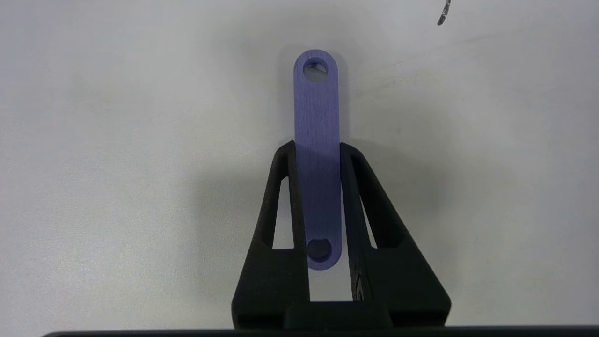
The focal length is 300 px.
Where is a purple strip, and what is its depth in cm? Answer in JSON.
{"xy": [315, 94], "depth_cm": 11.4}
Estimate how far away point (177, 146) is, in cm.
12.6
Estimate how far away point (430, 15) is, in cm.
12.8
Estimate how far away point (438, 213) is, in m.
0.124
